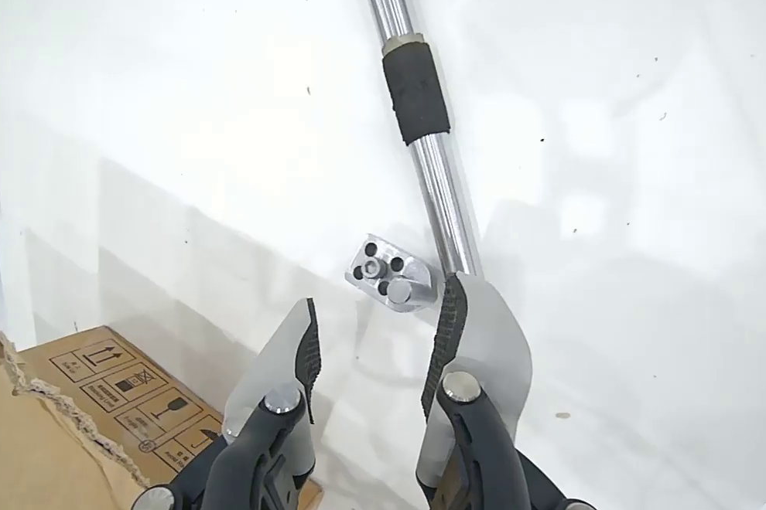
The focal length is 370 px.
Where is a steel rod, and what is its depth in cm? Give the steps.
Location: (446, 192)
Edge pixels: (392, 97), (440, 84)
Size in the image = √((440 - 392)² + (97 - 84)²) = 50 px
Real size ≈ 1.9 cm
Distance = focal length · real size / size in the image = 370 · 1.9 / 50 = 14.1 cm
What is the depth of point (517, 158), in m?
0.141
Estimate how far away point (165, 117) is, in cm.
21.5
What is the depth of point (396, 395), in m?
0.200
